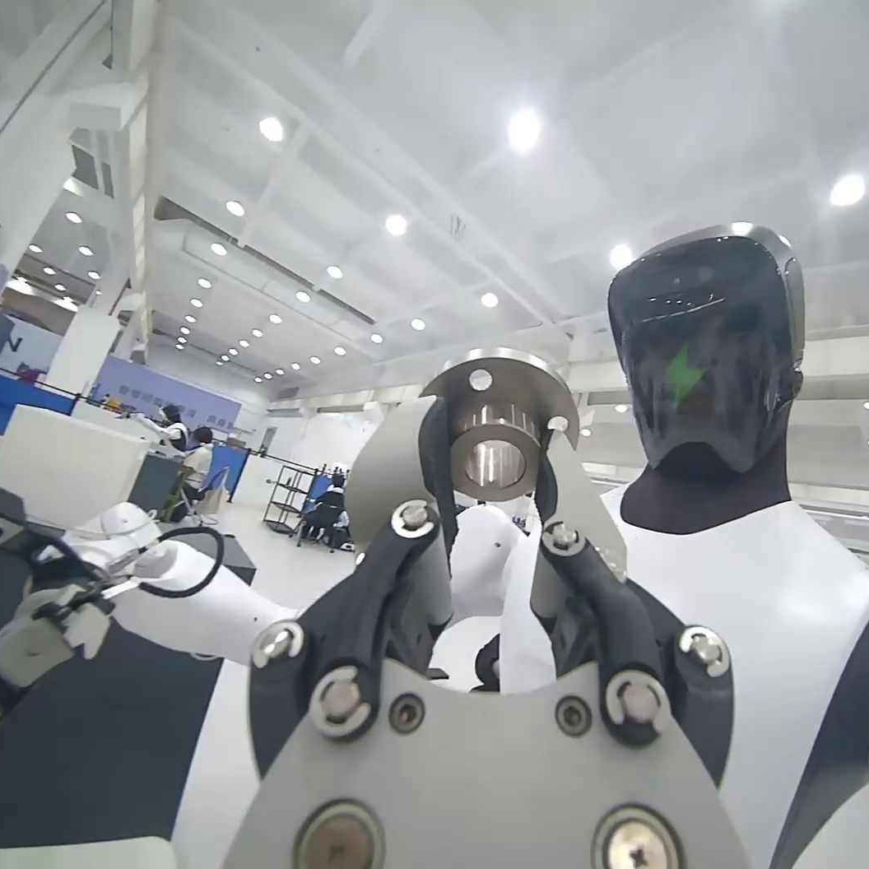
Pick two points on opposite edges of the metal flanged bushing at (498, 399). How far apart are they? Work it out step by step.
Actual size: about 5.1 cm
Endpoints: (481, 349), (530, 491)
Size in pixels = sqrt((530 - 481)^2 + (491 - 349)^2) = 150 px
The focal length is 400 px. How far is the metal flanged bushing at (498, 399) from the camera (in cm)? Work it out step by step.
Depth = focal length * actual size / size in pixels = 400 * 5.1 / 150 = 13.6 cm
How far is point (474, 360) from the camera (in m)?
0.13
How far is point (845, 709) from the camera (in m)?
0.21
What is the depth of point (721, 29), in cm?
297.2
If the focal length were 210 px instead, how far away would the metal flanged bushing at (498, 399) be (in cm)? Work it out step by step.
Depth = focal length * actual size / size in pixels = 210 * 5.1 / 150 = 7.1 cm
